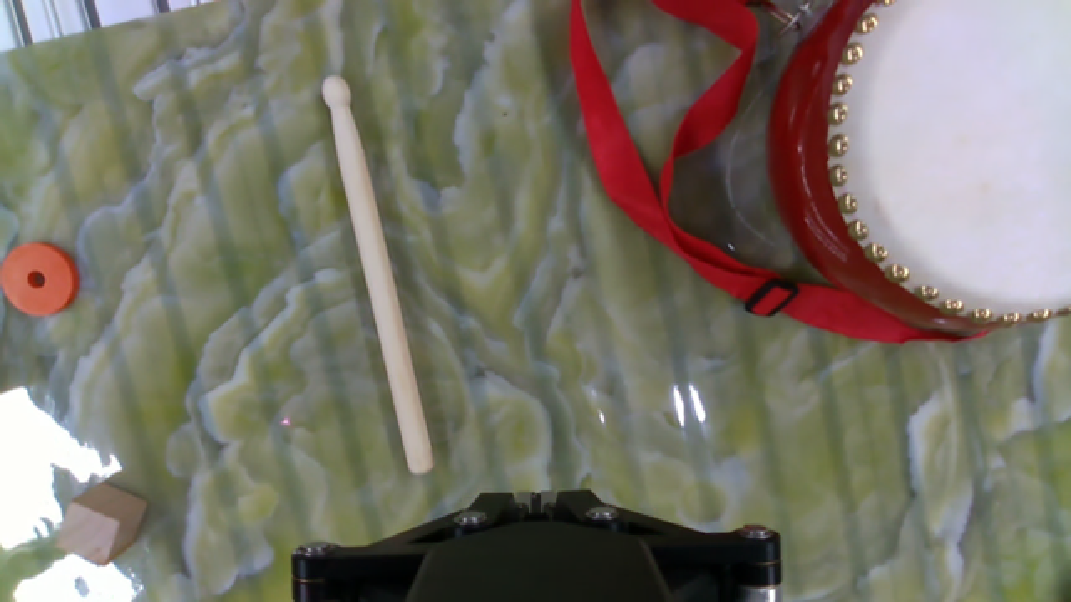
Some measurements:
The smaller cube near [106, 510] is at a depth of 16.9 in.
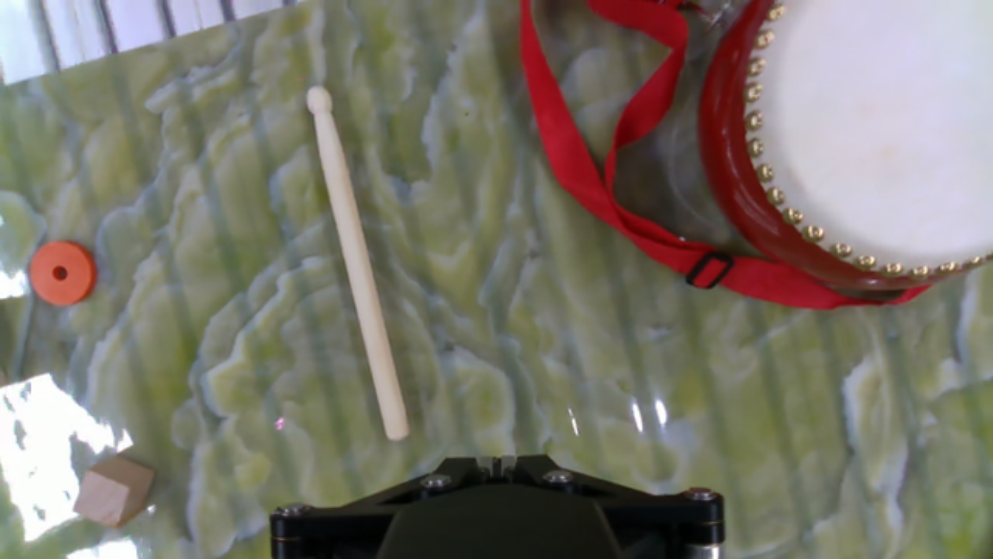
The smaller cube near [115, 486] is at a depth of 17.3 in.
